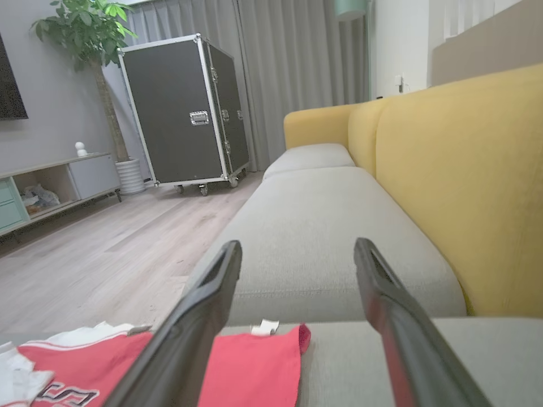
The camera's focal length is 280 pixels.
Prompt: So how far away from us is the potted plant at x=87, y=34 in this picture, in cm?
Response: 270.0 centimetres

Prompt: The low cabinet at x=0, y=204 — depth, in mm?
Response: 1853 millimetres

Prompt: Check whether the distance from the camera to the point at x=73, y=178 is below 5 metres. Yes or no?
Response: yes

